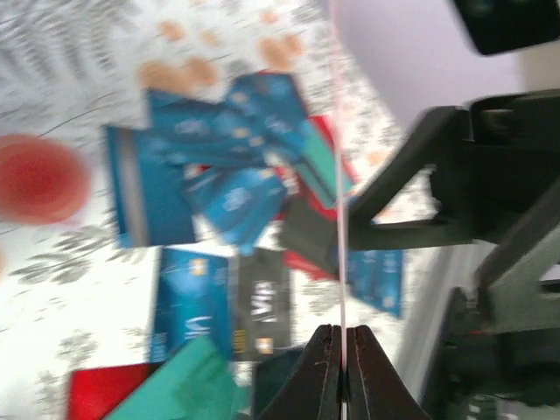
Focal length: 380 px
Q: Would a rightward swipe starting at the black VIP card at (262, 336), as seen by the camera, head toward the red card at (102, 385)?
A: No.
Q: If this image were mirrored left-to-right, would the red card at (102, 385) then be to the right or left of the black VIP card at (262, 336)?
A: Right.
